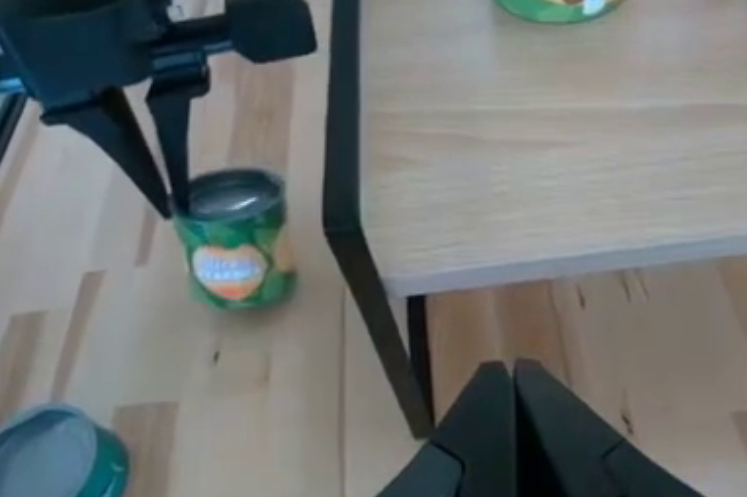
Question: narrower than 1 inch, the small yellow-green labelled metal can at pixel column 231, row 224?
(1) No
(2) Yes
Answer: 1

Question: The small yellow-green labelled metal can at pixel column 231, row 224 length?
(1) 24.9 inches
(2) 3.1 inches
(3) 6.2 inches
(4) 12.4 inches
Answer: 2

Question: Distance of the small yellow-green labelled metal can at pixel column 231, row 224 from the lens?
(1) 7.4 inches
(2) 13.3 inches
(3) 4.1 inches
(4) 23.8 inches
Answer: 2

